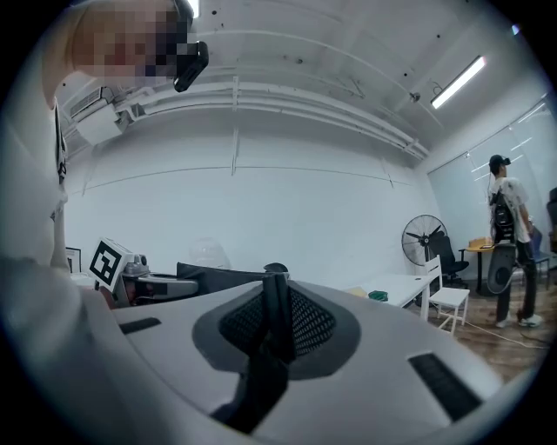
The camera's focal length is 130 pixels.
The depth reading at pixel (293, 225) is 1.39 m.
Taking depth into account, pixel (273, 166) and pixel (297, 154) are 0.41 m apart.
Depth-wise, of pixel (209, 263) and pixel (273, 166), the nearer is pixel (209, 263).
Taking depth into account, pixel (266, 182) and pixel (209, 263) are 1.01 m apart.
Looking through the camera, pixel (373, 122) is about 1.42 m away.
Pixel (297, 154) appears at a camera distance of 1.67 m.
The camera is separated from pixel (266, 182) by 1.46 m.
